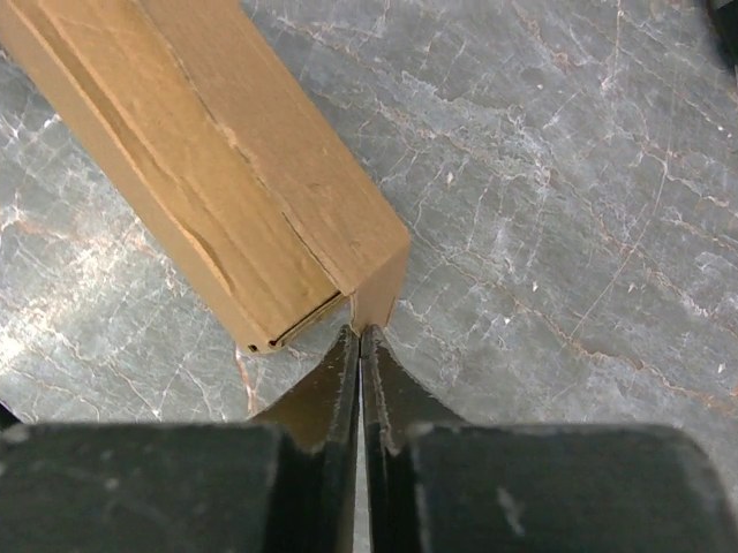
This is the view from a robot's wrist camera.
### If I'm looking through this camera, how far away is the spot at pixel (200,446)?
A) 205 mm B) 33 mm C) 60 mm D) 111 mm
B

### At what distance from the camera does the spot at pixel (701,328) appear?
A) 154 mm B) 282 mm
B

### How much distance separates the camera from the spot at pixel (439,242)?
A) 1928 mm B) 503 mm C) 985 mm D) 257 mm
D

